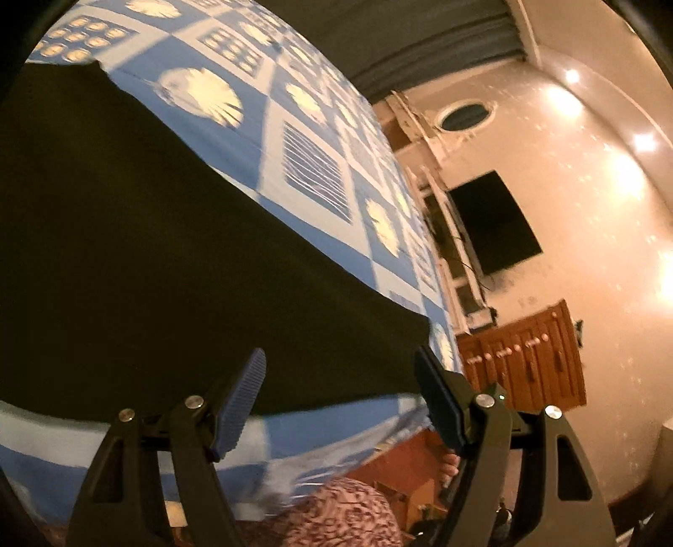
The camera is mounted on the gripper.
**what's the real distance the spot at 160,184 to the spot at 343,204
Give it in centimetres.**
31.0 centimeters.

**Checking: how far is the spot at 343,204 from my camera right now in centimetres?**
41.8 centimeters.

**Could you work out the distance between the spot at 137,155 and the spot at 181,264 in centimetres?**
9.8 centimeters.

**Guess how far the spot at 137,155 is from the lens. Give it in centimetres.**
13.1 centimeters.

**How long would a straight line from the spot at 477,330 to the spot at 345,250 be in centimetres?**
158.4 centimeters.

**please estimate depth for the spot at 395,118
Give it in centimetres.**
230.6 centimeters.

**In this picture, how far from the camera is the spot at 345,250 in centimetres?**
36.3 centimeters.

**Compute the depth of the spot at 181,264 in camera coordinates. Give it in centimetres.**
15.1 centimeters.

